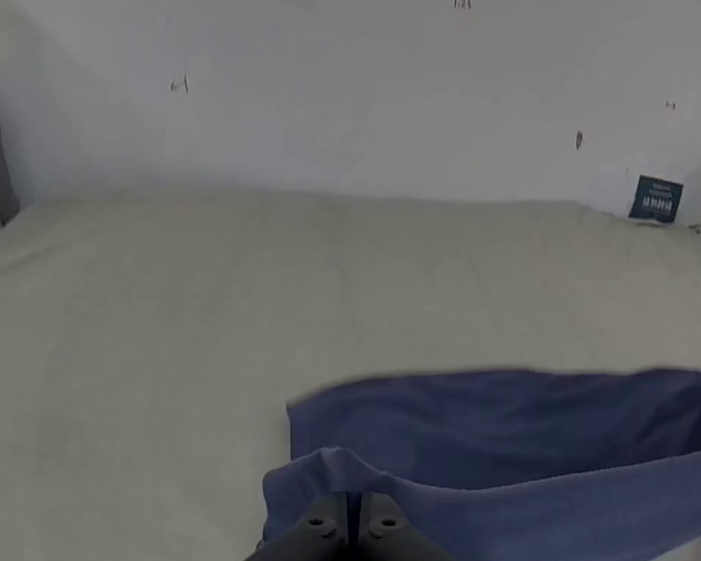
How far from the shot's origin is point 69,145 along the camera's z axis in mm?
944

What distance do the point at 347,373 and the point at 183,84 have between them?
32.61 inches

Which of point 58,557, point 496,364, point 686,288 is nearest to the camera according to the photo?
point 58,557

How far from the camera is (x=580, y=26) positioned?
774 millimetres

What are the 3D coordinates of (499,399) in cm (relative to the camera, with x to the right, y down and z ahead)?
(15.1, 11.9, 39.0)

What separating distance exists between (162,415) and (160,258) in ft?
1.140

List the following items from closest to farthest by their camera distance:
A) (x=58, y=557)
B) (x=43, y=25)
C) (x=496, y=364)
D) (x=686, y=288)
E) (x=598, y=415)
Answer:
(x=58, y=557) < (x=598, y=415) < (x=496, y=364) < (x=686, y=288) < (x=43, y=25)

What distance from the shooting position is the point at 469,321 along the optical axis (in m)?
0.519

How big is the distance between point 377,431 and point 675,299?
24.01 inches

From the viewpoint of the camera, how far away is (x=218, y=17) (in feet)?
2.623

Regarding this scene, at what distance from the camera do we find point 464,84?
87.3 cm

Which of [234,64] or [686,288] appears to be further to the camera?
[234,64]

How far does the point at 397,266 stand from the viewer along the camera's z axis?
2.103 feet

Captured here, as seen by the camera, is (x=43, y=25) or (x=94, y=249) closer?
(x=94, y=249)

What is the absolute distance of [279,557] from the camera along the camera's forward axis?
0.072 metres

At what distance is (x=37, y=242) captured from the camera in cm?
69.5

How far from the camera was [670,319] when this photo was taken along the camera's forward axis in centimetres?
53.5

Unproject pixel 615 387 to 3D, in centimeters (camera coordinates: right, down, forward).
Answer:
(30.6, 11.7, 40.2)

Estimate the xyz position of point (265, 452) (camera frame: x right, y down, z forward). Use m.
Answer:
(-0.076, 0.152, 0.341)

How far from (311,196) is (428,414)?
0.648 meters

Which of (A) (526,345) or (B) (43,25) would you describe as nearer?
(A) (526,345)

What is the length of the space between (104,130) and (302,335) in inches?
34.39

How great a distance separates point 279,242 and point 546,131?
28.05 inches
